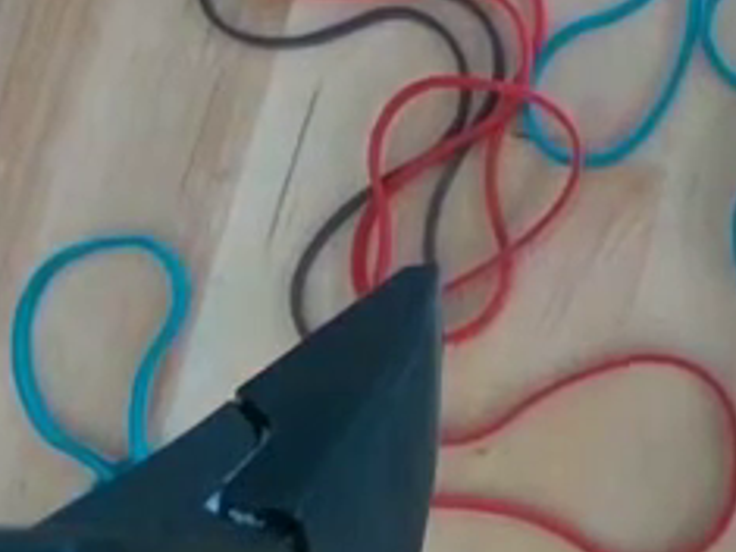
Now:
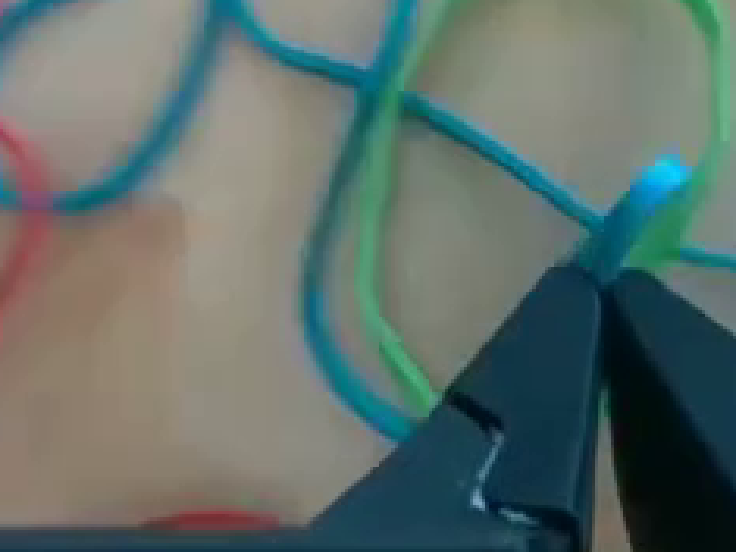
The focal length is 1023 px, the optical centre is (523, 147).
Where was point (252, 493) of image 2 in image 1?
[693, 350]
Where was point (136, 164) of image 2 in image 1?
[632, 140]
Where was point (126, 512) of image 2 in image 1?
[617, 349]
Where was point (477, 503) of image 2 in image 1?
on the gripper
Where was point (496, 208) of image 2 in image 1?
out of view
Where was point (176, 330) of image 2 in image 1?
[653, 246]
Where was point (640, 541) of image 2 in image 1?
on the gripper
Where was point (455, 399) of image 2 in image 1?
on the gripper
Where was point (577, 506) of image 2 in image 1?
on the gripper
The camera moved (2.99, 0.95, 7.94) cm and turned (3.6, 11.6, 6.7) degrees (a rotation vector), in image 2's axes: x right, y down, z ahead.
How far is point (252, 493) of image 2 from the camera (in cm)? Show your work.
In image 1: (693, 350)
Lens distortion: small
With the camera's turn undone = (693, 350) rotated by (-3.6, -11.6, -6.7) degrees = (512, 405)
Shift in x = 512 - 252 = 260 px
Pixels from centre = 512 - 523 = -11 px
Depth = (focal length * move right - pixels from centre * move ahead) / shift = (1023 * 2.99 - (-11) * 7.94) / 260 = (3058.77 - (-87.34)) / 260 = 3146.11 / 260 = 12.1 cm
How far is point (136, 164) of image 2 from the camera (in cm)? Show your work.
In image 1: (632, 140)
Lens distortion: small
With the camera's turn undone = (632, 140) rotated by (-3.6, -11.6, -6.7) degrees = (427, 204)
Shift in x = 427 - 136 = 291 px
Pixels from centre = 427 - 523 = -96 px
Depth = (focal length * move right - pixels from centre * move ahead) / shift = (1023 * 2.99 - (-96) * 7.94) / 291 = (3058.77 - (-762.24)) / 291 = 3821.01 / 291 = 13.1 cm
